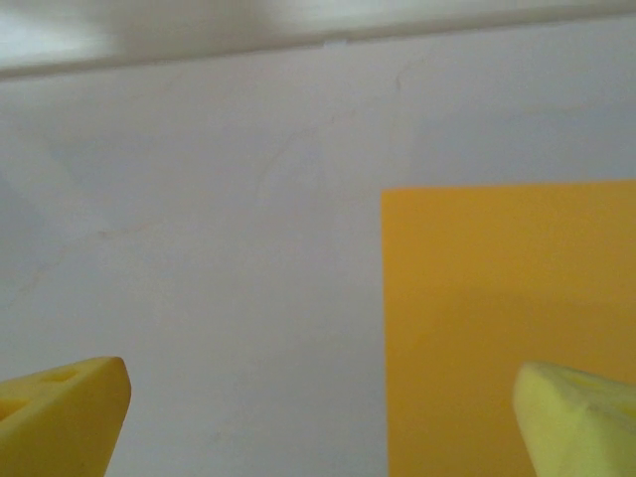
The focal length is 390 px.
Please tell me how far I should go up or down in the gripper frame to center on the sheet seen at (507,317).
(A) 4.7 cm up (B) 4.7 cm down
(B) 4.7 cm down
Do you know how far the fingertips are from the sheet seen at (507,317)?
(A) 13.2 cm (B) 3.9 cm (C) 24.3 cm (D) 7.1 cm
(A) 13.2 cm
